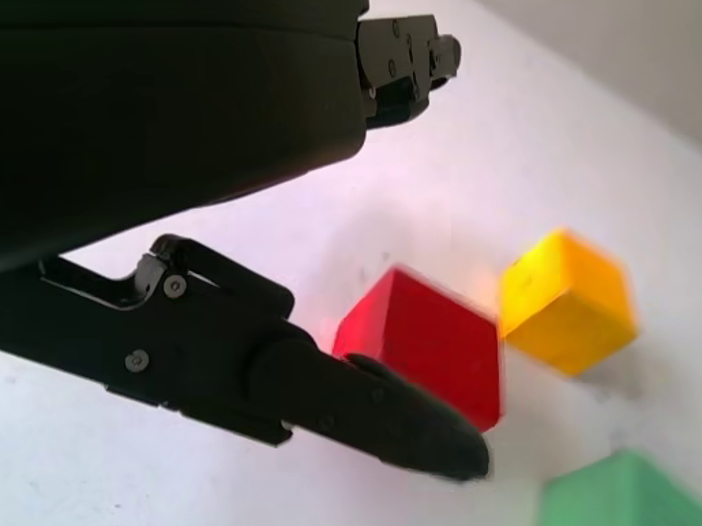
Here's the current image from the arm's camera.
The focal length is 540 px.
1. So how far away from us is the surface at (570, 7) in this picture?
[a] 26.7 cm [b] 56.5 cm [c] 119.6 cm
[b]
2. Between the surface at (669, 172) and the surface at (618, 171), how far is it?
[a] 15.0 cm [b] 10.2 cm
[b]
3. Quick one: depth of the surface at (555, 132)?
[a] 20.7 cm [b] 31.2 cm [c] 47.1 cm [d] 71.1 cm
[c]
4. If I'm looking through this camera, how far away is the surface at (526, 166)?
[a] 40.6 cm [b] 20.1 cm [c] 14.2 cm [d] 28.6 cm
[a]
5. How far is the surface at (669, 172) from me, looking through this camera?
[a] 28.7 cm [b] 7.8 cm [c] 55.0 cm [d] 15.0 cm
[c]
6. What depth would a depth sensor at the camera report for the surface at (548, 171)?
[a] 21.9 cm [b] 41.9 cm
[b]
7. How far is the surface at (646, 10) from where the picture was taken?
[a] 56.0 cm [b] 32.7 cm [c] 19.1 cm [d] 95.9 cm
[a]
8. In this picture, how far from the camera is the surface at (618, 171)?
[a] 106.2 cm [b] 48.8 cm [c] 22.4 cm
[b]
